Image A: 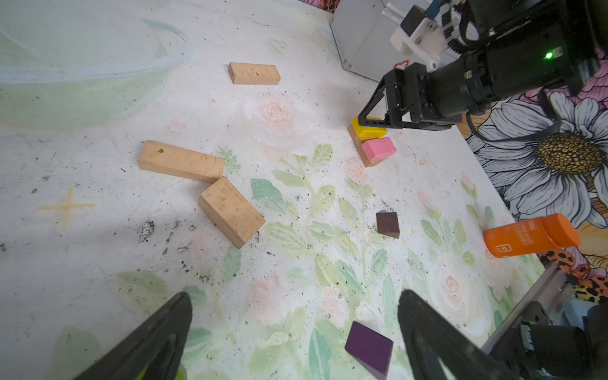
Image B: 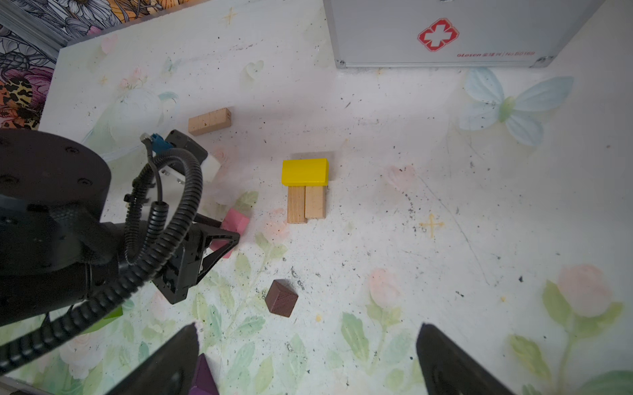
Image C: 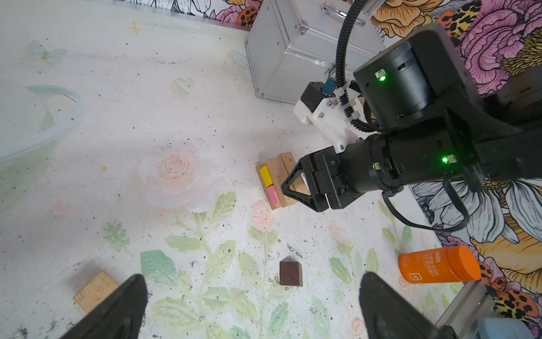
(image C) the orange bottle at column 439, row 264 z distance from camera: 414 millimeters
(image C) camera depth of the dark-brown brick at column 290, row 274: 336 millimeters
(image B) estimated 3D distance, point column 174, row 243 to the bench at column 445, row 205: 275 millimeters
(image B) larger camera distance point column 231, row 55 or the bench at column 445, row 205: point column 231, row 55
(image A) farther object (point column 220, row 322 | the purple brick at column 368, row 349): the purple brick at column 368, row 349
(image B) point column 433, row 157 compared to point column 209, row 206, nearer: point column 433, row 157
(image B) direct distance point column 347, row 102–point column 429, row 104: 107 millimeters
